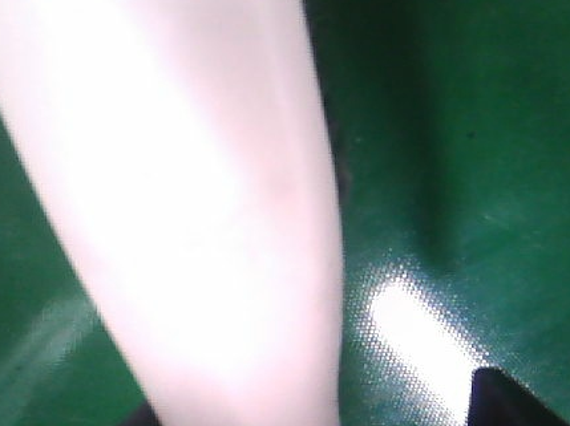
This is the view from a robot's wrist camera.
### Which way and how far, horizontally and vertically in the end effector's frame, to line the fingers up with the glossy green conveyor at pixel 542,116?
right: 4.5 centimeters, then up: 4.9 centimeters

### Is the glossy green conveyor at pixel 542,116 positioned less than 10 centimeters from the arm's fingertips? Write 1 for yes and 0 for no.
1

